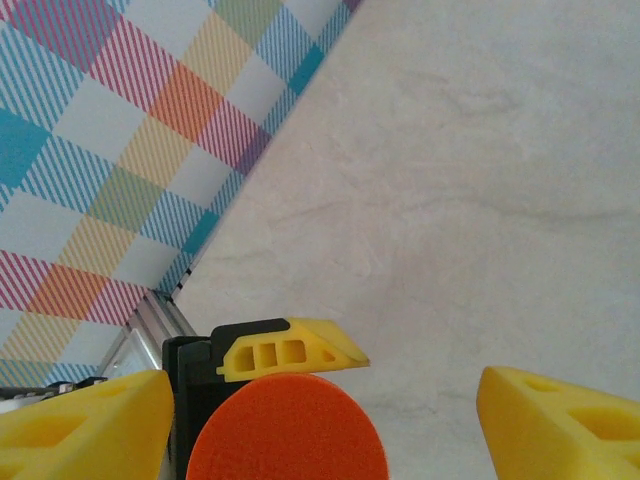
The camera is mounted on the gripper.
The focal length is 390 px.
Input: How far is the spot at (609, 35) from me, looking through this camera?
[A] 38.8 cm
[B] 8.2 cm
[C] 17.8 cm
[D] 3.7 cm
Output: [A]
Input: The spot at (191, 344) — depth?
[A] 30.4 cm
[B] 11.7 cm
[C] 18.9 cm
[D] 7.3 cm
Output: [C]
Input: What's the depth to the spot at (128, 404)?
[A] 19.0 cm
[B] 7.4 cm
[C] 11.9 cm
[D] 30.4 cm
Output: [B]
